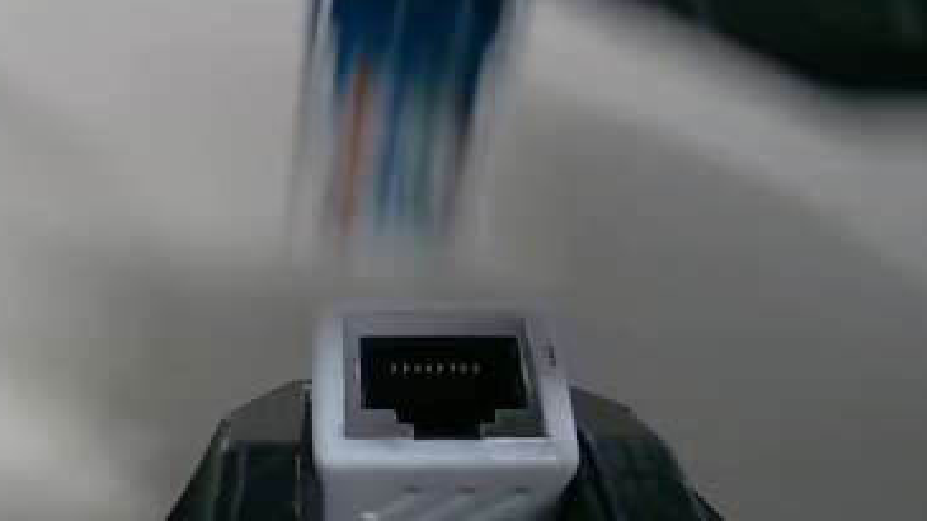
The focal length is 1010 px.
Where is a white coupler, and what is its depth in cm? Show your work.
Position in the image: (440, 514)
Opposite edges: (323, 494), (562, 494)
Size in the image = 562 − 323 = 239 px
Real size ≈ 1.9 cm
Depth = focal length × real size / size in the image = 1010 × 1.9 / 239 = 8.0 cm
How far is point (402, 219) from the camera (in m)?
0.08
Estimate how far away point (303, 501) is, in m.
0.07
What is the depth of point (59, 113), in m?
0.15
